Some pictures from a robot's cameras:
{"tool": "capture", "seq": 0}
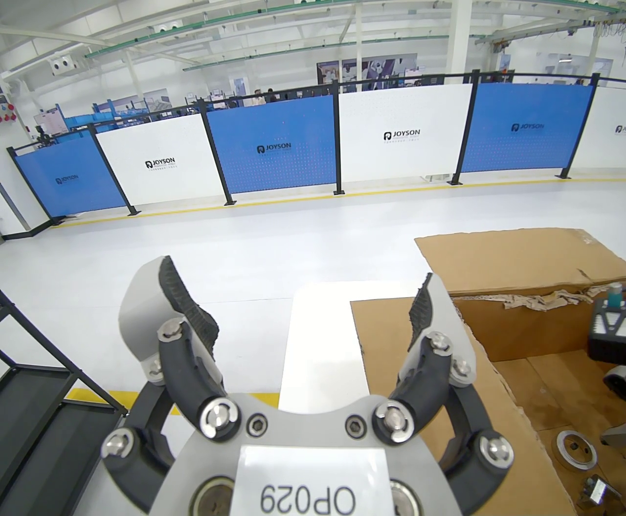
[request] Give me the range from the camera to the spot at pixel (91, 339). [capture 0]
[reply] The distance from the camera to the spot at pixel (91, 339) comes out to 141 cm.
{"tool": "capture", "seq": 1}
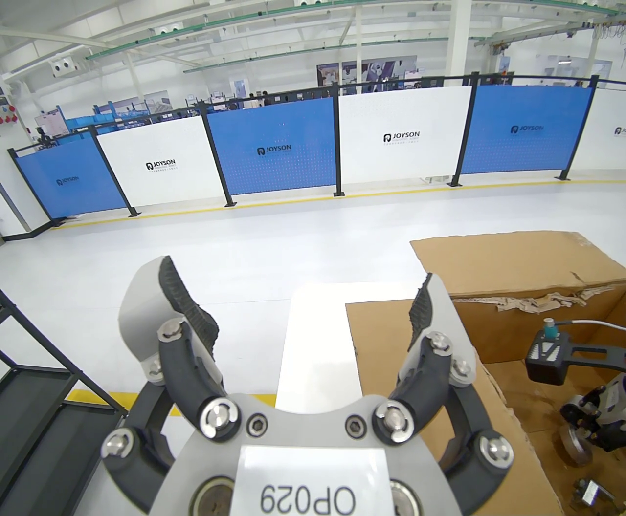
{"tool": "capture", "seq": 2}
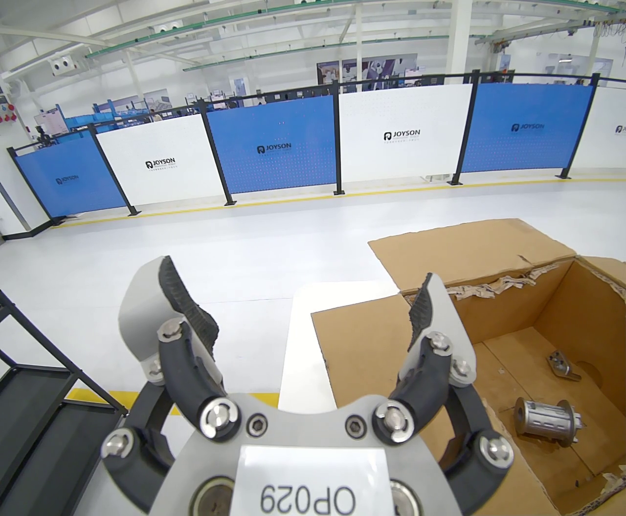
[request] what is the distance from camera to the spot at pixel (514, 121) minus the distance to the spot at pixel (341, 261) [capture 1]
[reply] The distance from the camera to the spot at pixel (514, 121) exceeds that to the spot at pixel (341, 261) by 56 cm.
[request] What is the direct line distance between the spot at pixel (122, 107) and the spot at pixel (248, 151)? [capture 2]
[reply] As the crow flies, the spot at pixel (122, 107) to the spot at pixel (248, 151) is 863 cm.
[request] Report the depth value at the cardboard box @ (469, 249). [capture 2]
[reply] The cardboard box @ (469, 249) sits 35 cm from the camera.
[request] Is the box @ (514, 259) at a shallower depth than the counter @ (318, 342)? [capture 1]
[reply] yep
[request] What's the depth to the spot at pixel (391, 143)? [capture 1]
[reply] The distance from the camera to the spot at pixel (391, 143) is 260 cm.
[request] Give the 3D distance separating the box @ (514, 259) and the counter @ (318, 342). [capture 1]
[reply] In the real scene, the box @ (514, 259) and the counter @ (318, 342) are separated by 35 cm, point to point.
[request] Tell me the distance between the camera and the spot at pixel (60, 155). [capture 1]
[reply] The spot at pixel (60, 155) appears at a camera distance of 273 cm.
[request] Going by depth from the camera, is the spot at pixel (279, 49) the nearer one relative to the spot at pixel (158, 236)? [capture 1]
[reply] nope
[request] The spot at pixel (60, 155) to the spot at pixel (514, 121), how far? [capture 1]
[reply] Between the spot at pixel (60, 155) and the spot at pixel (514, 121), the distance is 544 cm.
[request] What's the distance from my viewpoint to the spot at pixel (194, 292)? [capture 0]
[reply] The spot at pixel (194, 292) sits 167 cm from the camera.
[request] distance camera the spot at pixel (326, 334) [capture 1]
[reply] The spot at pixel (326, 334) is at a depth of 47 cm.
